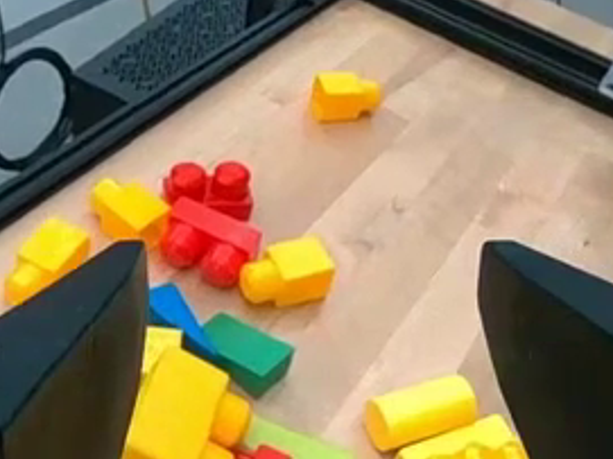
Suppose the wrist-camera picture is spun 180 degrees. Of the red block near <206, 240> or the green block near <256, 356>, which ends up closer to the image's bottom? the red block
If you index the photo as a matrix with rows counted from the top, does the red block near <206, 240> sit in a later row than the green block near <256, 356>? no
